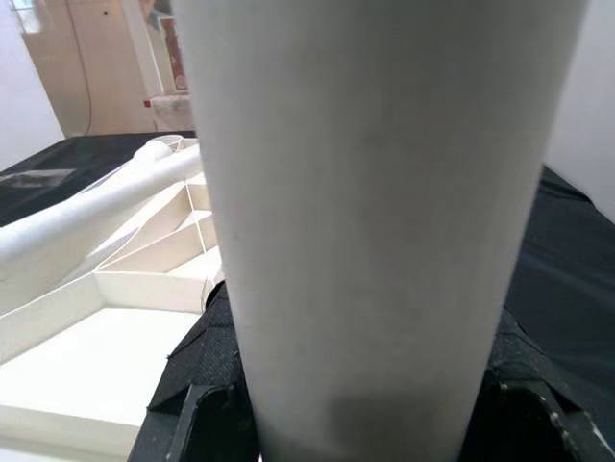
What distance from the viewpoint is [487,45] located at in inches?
1.57

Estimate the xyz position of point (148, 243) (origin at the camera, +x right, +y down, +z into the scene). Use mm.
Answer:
(-133, 13, 329)

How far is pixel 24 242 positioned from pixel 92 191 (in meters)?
0.088

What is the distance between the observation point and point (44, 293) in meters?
0.318

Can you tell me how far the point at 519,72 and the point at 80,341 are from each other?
1.010ft

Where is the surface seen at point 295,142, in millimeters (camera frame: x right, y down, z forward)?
(-1, -10, 45)

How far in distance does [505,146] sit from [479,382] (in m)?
0.034

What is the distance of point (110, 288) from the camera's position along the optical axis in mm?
300

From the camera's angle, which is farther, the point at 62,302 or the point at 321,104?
the point at 62,302

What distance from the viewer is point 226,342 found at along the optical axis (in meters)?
0.067

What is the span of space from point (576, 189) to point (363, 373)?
20.35 inches

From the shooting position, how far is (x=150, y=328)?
11.04 inches

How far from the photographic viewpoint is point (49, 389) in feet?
0.783

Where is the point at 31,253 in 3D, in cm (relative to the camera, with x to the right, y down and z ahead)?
(-25.0, 2.3, 35.4)

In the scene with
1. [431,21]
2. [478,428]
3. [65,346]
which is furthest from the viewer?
[65,346]

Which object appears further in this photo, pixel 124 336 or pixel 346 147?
pixel 124 336

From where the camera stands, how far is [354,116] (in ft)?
0.141

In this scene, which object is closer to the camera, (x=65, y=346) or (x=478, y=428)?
(x=478, y=428)

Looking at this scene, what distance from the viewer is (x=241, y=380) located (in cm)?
6.0

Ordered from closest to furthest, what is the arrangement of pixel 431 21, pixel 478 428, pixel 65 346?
pixel 431 21 < pixel 478 428 < pixel 65 346

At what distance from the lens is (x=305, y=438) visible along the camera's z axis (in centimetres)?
5.7

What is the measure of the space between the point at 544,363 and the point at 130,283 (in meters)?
0.292

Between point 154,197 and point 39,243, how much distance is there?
11.8cm
